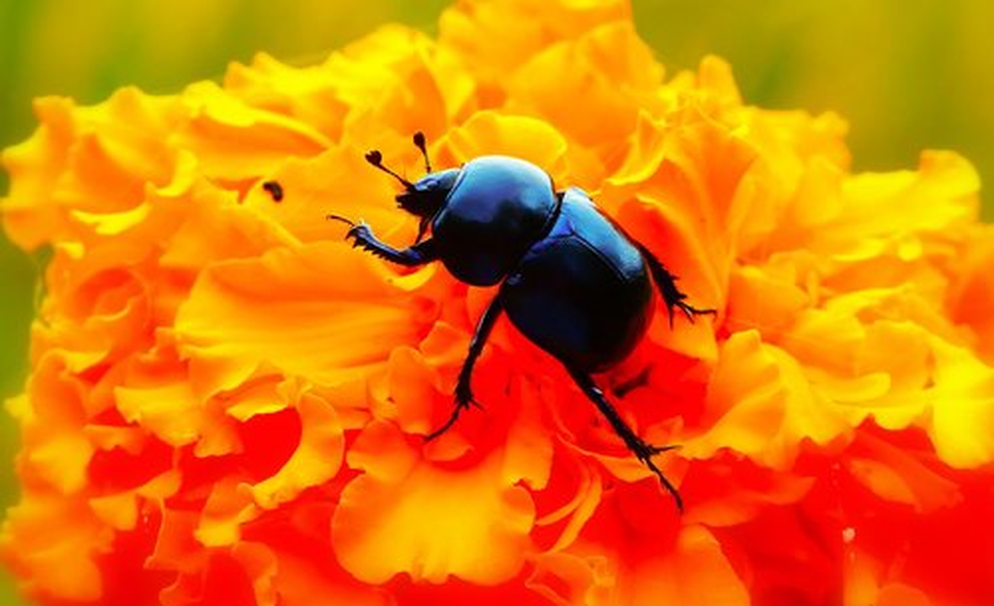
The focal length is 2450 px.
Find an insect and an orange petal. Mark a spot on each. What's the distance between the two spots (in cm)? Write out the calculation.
Insect: at (535, 273), depth ≈ 15.4 cm
Orange petal: at (428, 515), depth ≈ 15.2 cm
Difference across the image ≈ 1.6 cm
Depth difference = 15.4 − 15.2 = 0.2 cm
Distance = √(difference across the image² + depth difference²) = √(1.6² + 0.2²) = 1.6 cm
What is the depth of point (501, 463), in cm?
15.5
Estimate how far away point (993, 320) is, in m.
0.178
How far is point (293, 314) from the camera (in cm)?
16.1
